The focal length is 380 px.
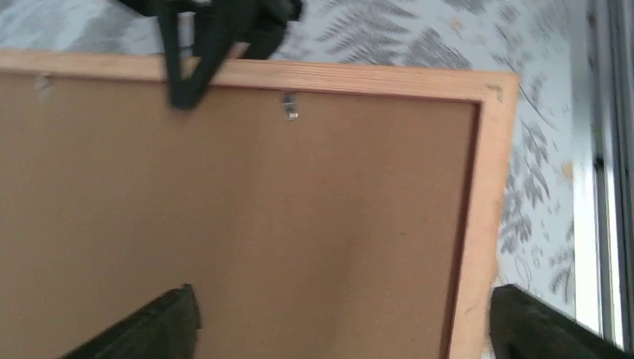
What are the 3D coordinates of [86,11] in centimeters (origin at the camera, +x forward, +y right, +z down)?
(47.2, -28.7, -21.0)

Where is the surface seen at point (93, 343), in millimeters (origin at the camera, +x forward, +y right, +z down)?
(67, -39, 29)

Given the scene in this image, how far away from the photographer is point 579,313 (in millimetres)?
253

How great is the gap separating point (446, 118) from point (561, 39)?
21.0 cm

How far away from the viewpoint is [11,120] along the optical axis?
10.69 inches

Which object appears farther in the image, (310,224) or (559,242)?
(559,242)

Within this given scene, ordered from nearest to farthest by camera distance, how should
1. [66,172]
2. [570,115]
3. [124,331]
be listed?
[124,331] < [66,172] < [570,115]

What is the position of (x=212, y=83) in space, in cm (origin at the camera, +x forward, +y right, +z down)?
(23.0, -6.4, -5.9)

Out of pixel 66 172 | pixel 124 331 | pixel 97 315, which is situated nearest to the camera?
pixel 124 331

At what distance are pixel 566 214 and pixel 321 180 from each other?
198 millimetres

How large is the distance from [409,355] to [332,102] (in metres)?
0.137

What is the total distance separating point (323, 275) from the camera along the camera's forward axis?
0.200m

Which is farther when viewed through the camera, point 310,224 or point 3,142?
point 3,142

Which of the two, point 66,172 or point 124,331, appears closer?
point 124,331

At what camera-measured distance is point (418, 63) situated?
1.110 feet

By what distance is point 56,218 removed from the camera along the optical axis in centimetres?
25.1

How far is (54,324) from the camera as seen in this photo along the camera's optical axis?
0.763ft

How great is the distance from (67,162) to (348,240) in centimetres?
19.7

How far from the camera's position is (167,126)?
238 millimetres

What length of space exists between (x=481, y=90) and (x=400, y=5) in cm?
21.5

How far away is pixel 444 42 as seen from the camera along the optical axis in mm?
338

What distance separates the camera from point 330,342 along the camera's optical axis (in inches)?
7.66

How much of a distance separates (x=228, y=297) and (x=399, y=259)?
9.8 cm
